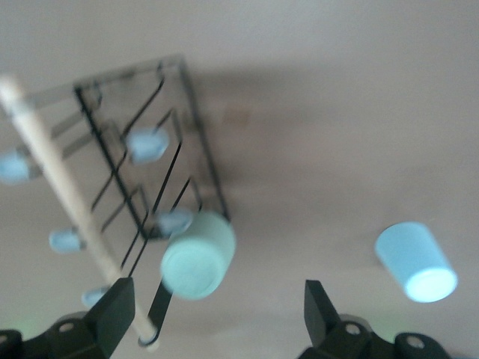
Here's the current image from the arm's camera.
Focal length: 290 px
Operator: Which vertical edge of the frame is the closest one to the light blue cup, right or left? Answer in JSON.
Robot: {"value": "right"}
Operator: If this photo were rotated 90 degrees clockwise, would the light blue cup be below or above the robot bases? Answer in JSON.
Robot: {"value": "below"}
Operator: Would the robot bases need a longer hook than the light blue cup to pull it in to the camera? Answer in JSON.
Robot: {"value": "no"}
Operator: Suppose a depth sensor's output is colored so far things are bright and near things are dark. Which of the light blue cup or the robot bases shows up brighter? Answer in JSON.
Robot: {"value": "the light blue cup"}
